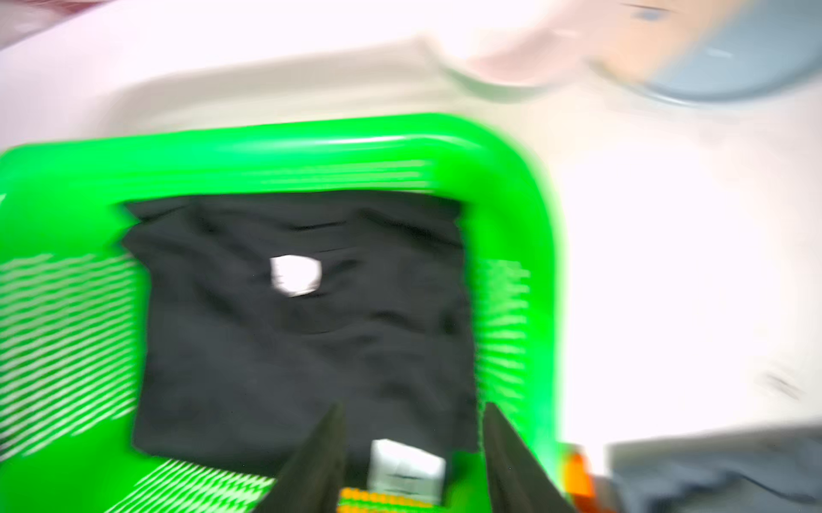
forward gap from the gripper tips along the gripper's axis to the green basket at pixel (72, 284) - 4.8 in
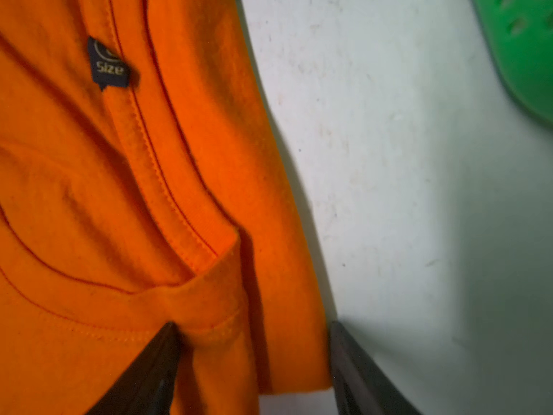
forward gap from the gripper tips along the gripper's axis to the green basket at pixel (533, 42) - 0.4 in
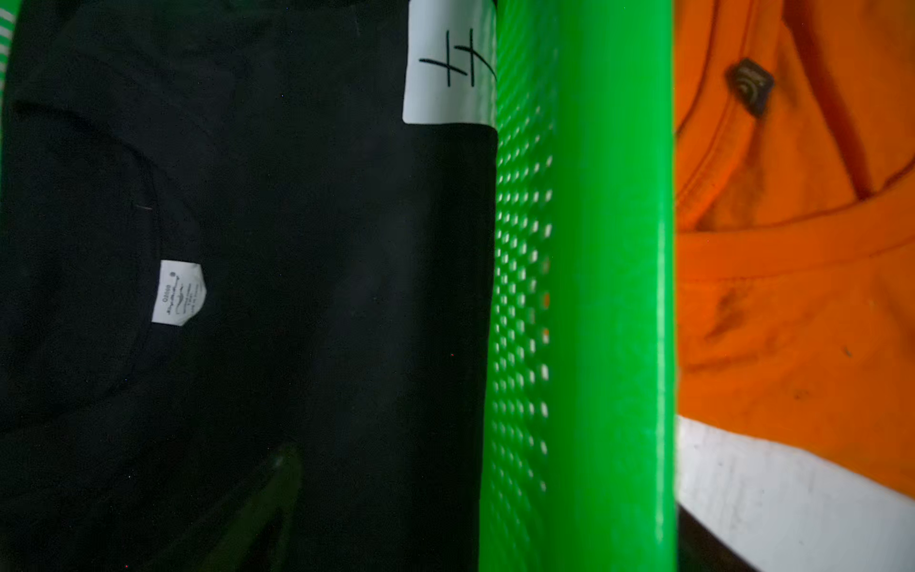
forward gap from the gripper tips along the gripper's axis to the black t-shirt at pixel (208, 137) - 4.3 in
